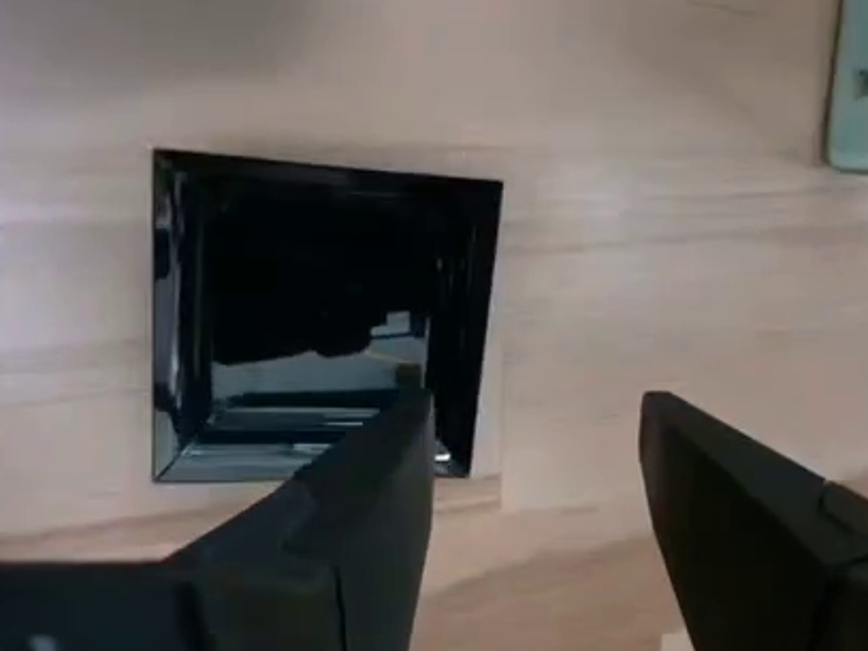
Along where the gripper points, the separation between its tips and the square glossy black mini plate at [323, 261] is 4.4 cm.
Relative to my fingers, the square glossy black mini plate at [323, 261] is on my left.
